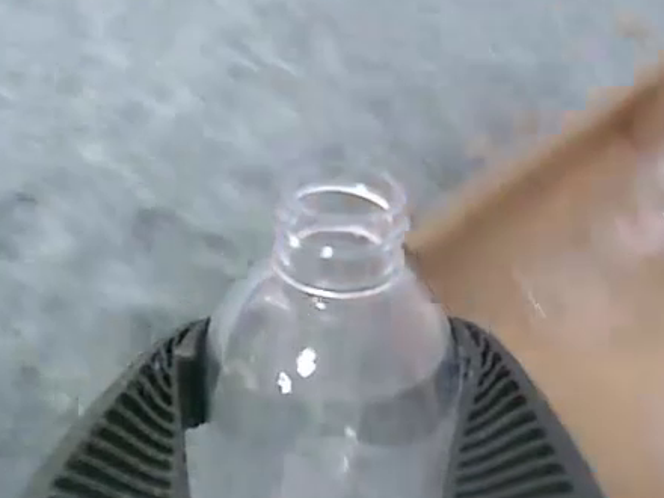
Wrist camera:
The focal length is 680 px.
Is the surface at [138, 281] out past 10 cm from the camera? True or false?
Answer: true
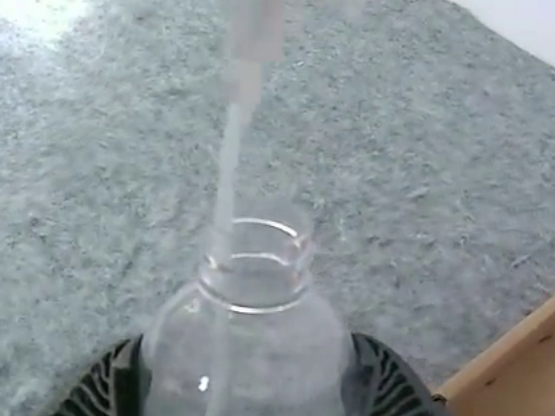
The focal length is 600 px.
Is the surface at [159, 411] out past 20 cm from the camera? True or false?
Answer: false
